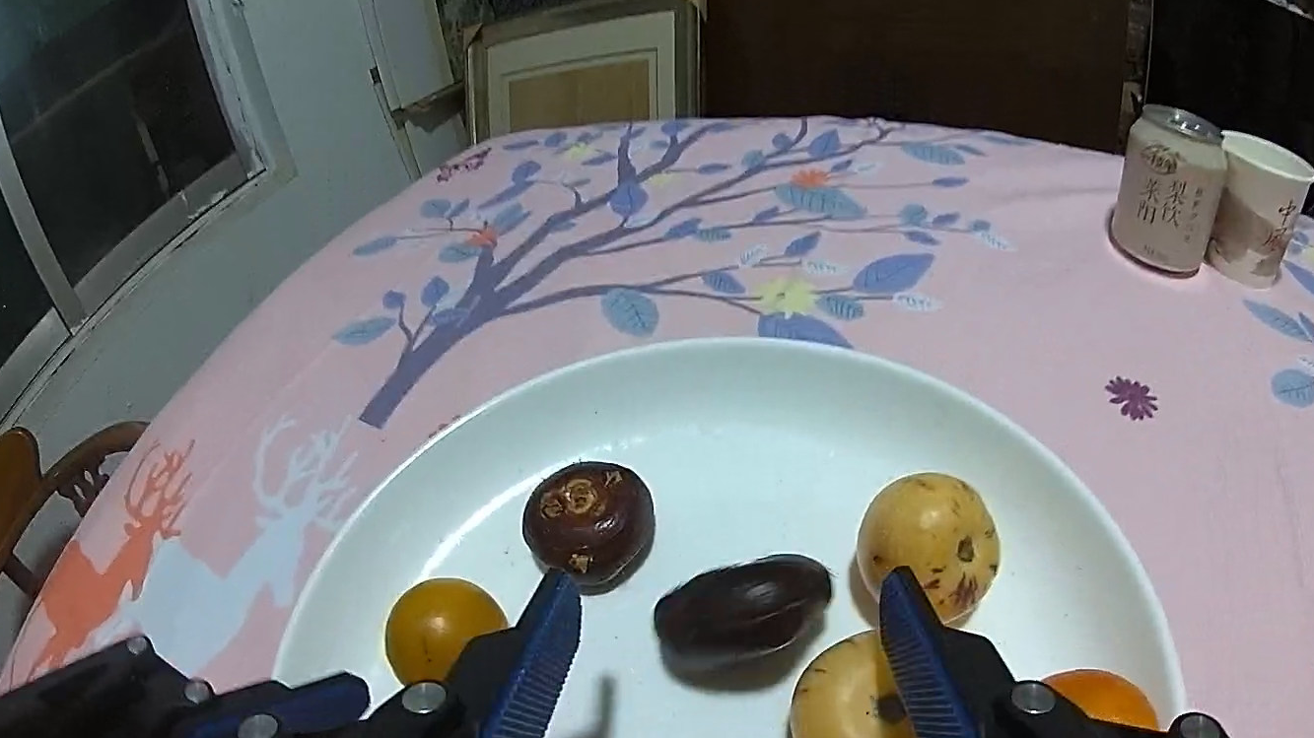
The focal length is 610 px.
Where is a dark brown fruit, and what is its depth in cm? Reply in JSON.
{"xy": [744, 617], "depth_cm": 14.3}
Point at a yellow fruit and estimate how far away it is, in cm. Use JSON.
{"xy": [929, 543], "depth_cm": 14.4}
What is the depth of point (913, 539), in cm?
14.5
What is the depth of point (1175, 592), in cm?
16.3
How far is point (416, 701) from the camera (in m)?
0.072
